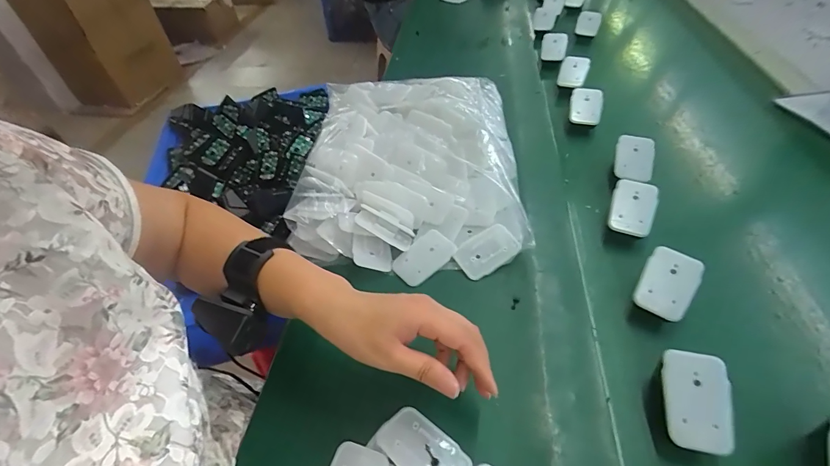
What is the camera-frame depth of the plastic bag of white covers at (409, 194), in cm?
50.9
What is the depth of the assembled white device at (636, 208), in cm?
43.8
